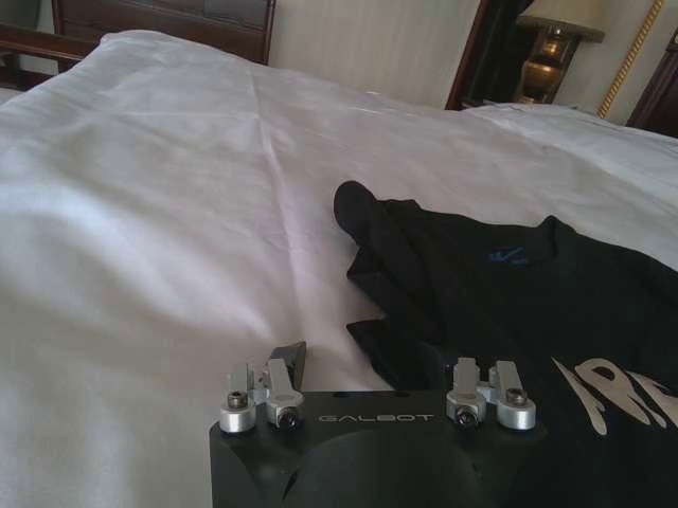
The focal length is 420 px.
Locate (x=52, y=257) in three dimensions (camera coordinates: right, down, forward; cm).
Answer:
(-16.0, -0.1, 22.9)

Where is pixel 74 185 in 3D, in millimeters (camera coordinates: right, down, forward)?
(-188, -52, 292)

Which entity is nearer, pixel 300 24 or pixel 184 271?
pixel 184 271

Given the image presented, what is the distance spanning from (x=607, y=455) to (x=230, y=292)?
0.201m

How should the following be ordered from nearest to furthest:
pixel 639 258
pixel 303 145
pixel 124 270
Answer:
pixel 124 270
pixel 639 258
pixel 303 145

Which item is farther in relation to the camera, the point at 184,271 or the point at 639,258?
the point at 639,258

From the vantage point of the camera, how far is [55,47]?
3.563ft

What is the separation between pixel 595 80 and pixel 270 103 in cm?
217.6

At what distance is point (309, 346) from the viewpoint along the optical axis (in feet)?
0.685

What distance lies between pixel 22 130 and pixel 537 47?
257.0cm

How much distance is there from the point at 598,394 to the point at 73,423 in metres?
0.253

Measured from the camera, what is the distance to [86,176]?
12.24 inches

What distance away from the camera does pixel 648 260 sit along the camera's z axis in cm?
43.1

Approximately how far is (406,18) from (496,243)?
328.6cm

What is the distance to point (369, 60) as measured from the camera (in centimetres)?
320.7

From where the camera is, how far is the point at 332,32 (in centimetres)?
303.9

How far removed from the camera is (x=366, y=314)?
24.5 centimetres

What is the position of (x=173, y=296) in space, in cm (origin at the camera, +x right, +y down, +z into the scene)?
(-8.9, 2.0, 22.2)

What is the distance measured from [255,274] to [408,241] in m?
0.103

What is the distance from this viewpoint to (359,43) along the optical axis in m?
3.127

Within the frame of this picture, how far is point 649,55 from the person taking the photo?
1.905 meters

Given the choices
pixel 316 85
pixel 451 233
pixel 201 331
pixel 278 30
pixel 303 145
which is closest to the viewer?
pixel 201 331

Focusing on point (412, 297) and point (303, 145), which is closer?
point (412, 297)
